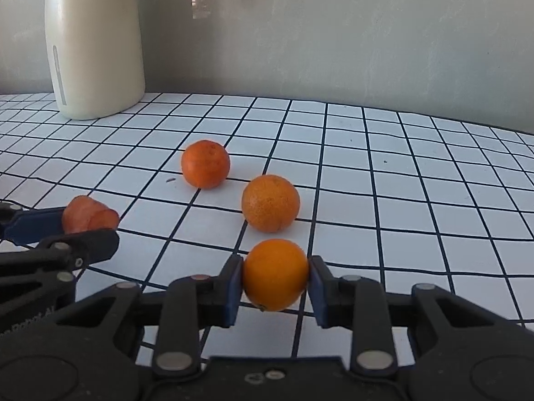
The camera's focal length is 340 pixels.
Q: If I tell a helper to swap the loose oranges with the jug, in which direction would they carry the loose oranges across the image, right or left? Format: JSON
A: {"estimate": "left"}
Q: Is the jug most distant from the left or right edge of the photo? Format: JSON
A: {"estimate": "right"}
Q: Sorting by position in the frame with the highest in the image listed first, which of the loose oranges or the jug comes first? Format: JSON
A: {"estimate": "the jug"}
